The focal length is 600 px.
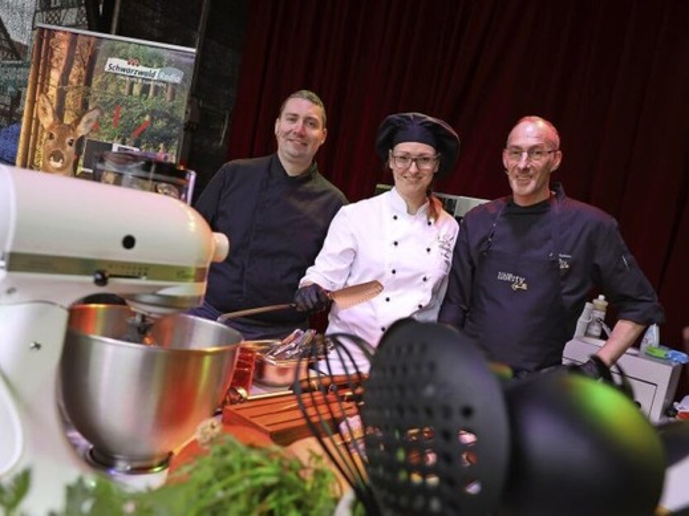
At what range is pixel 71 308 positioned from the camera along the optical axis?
739mm

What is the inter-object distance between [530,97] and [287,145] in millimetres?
1366

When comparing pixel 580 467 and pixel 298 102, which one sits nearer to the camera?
pixel 580 467

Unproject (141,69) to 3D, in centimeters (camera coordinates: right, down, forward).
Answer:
(-102, -95, 306)

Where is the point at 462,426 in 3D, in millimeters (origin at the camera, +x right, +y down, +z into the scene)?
(78, 111, 392)

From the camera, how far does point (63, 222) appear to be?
63cm

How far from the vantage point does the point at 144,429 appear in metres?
0.67

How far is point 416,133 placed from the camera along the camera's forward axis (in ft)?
6.11

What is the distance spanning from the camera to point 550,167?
5.99ft

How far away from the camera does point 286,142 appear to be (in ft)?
7.06

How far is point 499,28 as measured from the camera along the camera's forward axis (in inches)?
115

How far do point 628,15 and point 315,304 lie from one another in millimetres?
2088

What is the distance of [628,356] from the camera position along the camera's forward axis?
7.47 ft

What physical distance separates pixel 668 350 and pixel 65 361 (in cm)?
229

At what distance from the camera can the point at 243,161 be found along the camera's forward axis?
2.36m

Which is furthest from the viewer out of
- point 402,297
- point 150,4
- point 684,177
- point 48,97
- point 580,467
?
point 150,4

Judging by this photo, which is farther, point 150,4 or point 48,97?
point 150,4

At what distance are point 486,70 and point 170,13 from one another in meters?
2.02

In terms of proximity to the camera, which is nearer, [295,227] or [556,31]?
[295,227]

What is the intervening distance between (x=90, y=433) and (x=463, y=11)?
296cm

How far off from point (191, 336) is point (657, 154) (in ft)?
7.63

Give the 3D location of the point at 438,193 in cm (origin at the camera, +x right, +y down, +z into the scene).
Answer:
(49, -34, 309)

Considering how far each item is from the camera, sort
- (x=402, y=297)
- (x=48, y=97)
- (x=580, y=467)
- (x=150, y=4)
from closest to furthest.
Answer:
(x=580, y=467) → (x=402, y=297) → (x=48, y=97) → (x=150, y=4)
